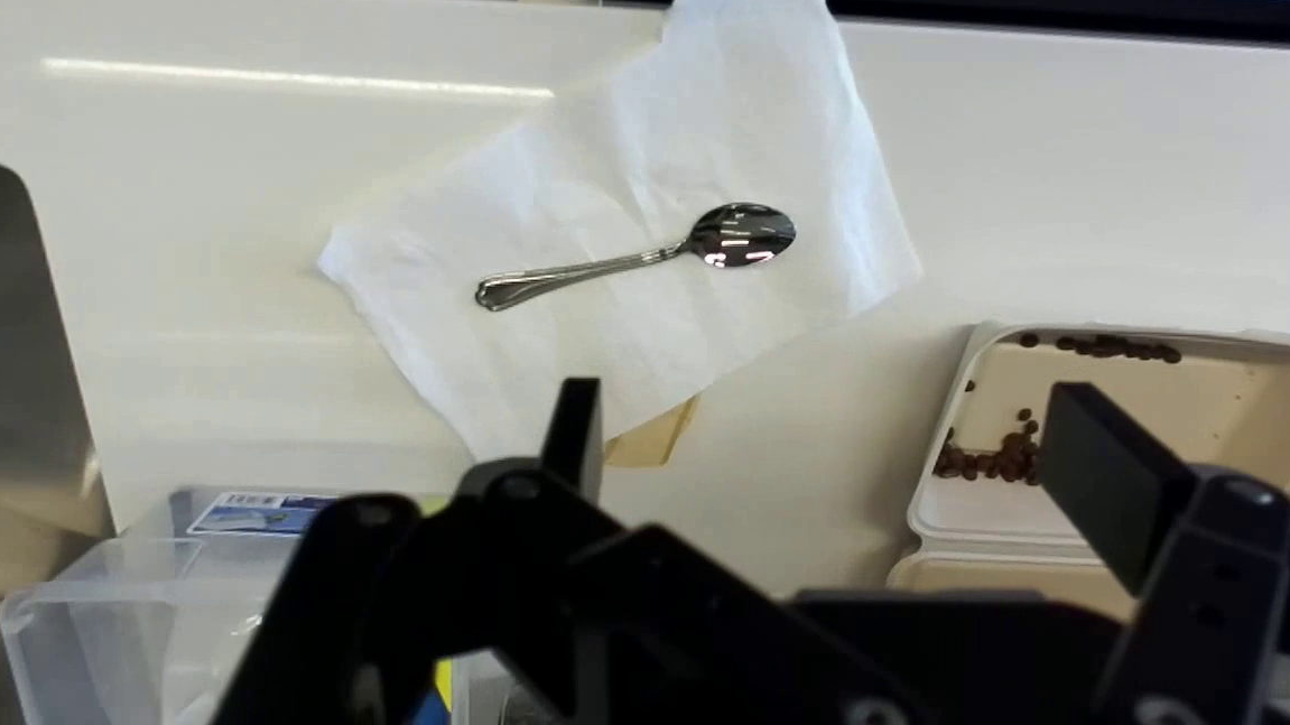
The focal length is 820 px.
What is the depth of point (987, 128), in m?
0.420
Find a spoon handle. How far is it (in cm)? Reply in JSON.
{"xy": [511, 286], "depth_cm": 43.5}
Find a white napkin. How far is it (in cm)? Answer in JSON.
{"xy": [726, 121], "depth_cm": 40.8}
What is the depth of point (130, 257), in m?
0.413
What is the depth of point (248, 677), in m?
0.081
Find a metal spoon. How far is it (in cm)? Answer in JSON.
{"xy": [741, 235], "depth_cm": 43.2}
